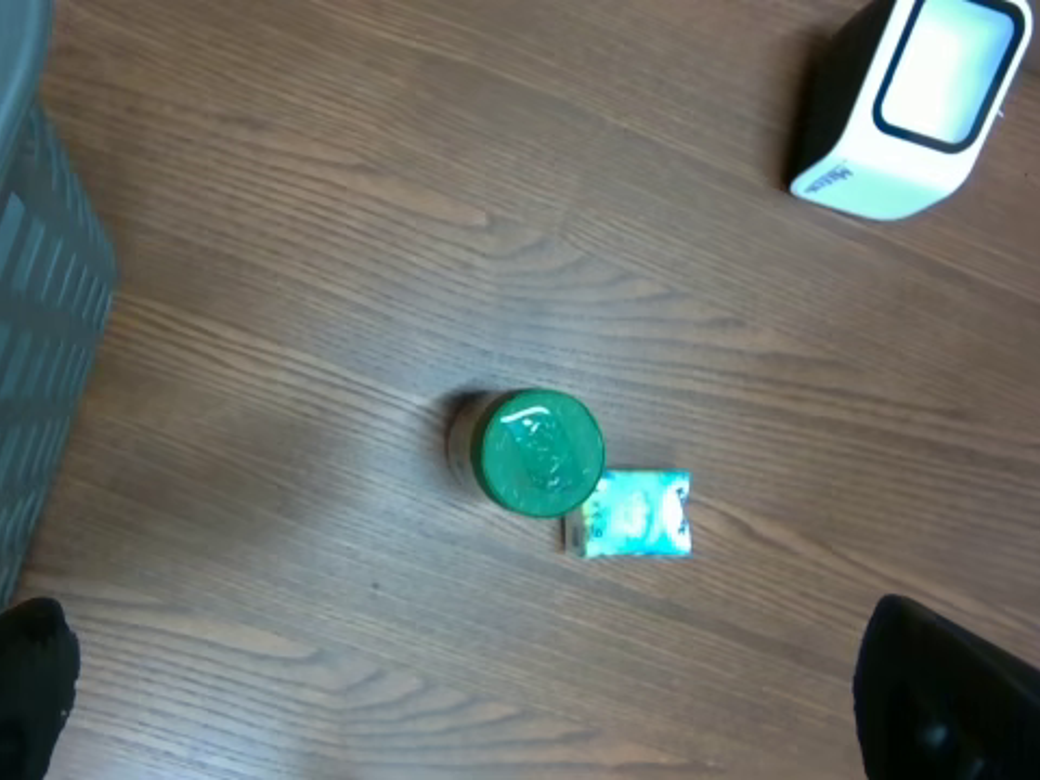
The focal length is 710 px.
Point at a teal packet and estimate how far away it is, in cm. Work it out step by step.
Location: (629, 521)
Edges: (627, 471), (627, 553)
Apparent size = 553 - 471 = 82 px
Physical size ≈ 4.8 cm
Distance from the camera = focal length * physical size / apparent size = 710 * 4.8 / 82 = 41.6 cm
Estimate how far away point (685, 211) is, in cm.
46.2
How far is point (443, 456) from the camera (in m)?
0.431
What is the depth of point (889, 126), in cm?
41.4
